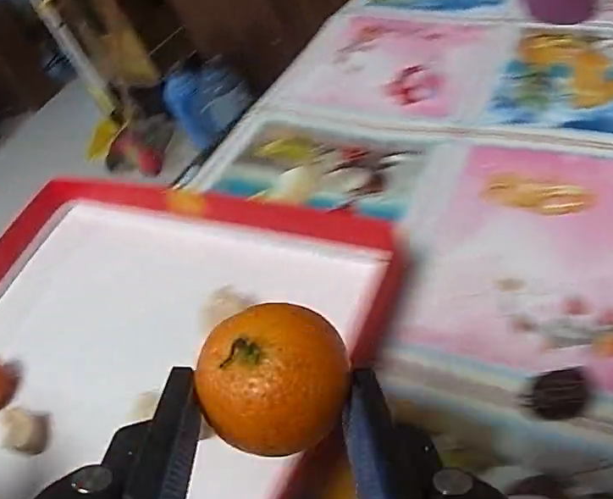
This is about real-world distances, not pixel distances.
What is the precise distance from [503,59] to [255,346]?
301mm

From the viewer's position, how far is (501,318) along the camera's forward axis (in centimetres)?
20.4

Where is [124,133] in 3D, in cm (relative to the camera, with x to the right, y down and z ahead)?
(-74.3, -48.1, 202.3)

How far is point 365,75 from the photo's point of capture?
0.36 metres

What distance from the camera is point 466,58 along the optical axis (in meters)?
0.34

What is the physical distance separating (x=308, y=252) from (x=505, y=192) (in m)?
0.10

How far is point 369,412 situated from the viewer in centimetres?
10.3

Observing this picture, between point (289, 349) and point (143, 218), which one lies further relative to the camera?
point (143, 218)

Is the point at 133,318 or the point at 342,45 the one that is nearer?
the point at 133,318

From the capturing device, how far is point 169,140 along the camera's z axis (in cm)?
208.0

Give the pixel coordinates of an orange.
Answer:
(273,375)

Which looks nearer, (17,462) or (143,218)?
(17,462)

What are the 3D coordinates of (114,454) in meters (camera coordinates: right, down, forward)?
(-0.035, 0.038, 0.086)

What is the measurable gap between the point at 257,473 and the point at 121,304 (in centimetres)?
13.1

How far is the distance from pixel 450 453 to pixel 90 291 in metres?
0.22

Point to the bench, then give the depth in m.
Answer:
(571, 221), 0.222 m

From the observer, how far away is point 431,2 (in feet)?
1.35

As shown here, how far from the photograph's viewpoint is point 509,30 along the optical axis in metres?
0.35

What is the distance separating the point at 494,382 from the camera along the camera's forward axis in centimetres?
18.7
